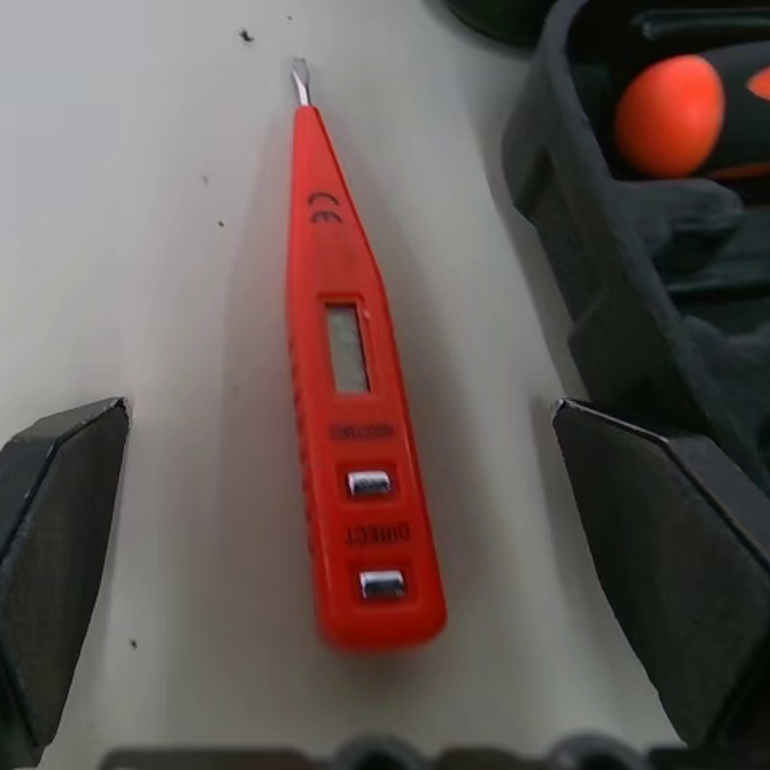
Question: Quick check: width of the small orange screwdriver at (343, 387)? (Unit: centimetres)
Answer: 1.6 centimetres

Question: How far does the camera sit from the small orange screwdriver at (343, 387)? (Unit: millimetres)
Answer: 99 millimetres

